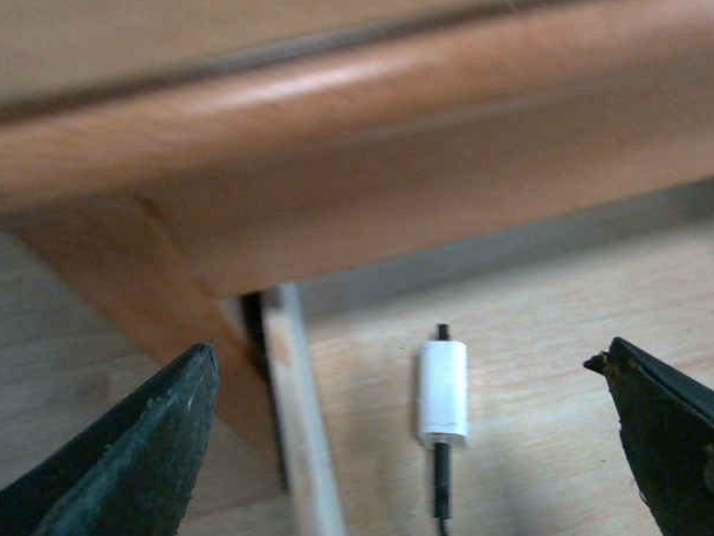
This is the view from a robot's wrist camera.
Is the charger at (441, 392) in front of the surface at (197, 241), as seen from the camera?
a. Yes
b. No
b
